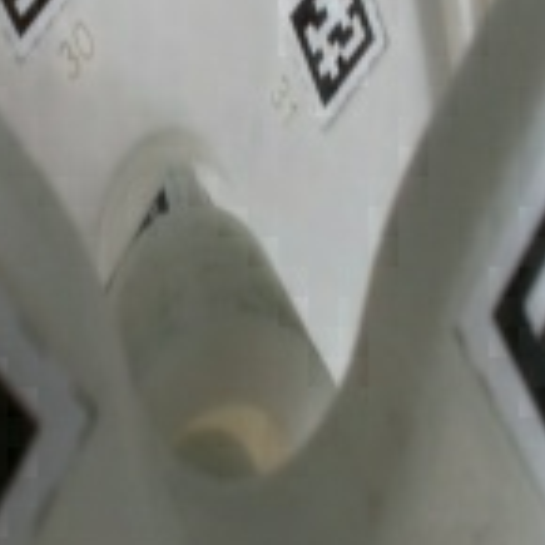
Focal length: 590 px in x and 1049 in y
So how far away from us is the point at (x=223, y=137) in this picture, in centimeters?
Close to 17.8 centimeters.
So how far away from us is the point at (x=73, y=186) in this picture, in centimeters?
Close to 16.9 centimeters.
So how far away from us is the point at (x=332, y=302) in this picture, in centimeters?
Close to 19.6 centimeters.
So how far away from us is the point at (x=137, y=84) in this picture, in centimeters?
Close to 16.9 centimeters.
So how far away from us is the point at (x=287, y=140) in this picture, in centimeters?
Close to 18.3 centimeters.
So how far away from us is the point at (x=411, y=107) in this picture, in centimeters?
Close to 19.2 centimeters.
